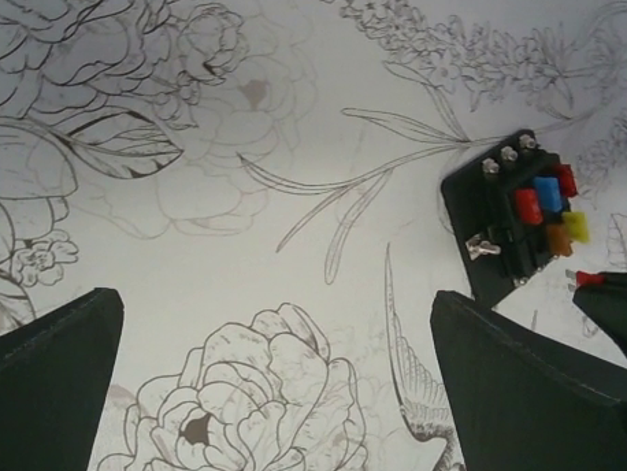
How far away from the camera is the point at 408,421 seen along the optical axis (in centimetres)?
30.9

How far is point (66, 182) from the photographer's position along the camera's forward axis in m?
0.198

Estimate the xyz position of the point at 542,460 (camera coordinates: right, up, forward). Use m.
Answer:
(0.038, -0.038, 0.091)

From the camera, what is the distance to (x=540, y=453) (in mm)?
91

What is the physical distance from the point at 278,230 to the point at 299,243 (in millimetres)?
13

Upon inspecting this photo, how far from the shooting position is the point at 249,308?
246 mm

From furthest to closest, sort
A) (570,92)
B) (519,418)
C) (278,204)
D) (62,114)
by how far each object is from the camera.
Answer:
(570,92) → (278,204) → (62,114) → (519,418)

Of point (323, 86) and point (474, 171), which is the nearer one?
point (323, 86)

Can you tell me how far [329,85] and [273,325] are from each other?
0.115 meters

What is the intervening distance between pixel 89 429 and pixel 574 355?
0.345 feet

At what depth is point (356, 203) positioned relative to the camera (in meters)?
0.266

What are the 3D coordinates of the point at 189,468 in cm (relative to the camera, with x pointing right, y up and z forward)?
(-5.8, -10.8, 24.5)

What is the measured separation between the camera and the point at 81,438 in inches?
4.60

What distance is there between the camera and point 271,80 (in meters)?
0.233

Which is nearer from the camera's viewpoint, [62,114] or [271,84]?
[62,114]

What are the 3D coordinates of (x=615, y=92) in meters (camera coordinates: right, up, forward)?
(0.191, 0.091, 0.350)

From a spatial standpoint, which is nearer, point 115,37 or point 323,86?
point 115,37

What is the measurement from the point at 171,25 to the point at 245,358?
14.8 centimetres

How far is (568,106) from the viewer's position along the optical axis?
1.084 ft

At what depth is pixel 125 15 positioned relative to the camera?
0.653ft

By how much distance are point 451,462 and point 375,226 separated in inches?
6.46

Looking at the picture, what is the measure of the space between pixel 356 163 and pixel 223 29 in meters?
0.088

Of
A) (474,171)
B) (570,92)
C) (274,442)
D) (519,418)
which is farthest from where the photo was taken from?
(570,92)
